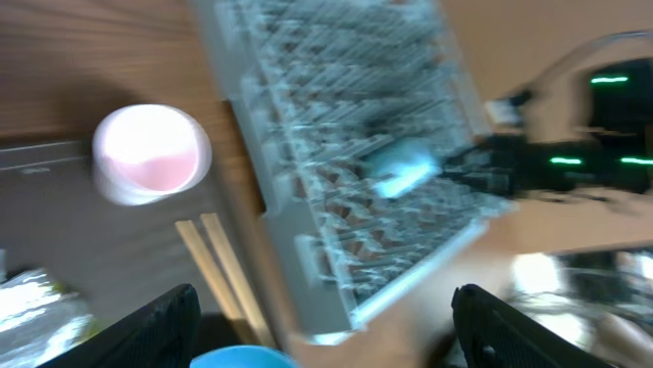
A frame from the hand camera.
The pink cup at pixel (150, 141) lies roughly 25.4 centimetres from the fingertips.
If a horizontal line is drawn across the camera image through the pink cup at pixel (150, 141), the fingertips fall below it.
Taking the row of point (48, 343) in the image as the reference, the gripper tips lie above it.
